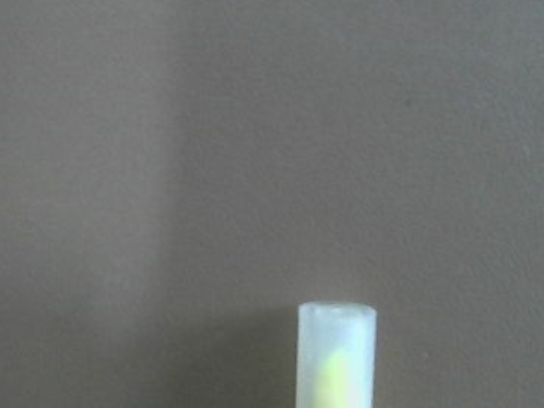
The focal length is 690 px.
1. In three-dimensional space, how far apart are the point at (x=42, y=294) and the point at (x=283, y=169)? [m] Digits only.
0.058
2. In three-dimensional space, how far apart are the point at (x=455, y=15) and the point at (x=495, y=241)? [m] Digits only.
0.048
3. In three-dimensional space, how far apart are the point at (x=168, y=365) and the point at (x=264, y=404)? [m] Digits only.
0.023
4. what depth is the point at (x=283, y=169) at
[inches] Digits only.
5.7
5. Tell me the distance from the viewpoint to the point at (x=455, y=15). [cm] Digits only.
14.5
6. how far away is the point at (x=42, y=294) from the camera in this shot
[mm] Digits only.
144
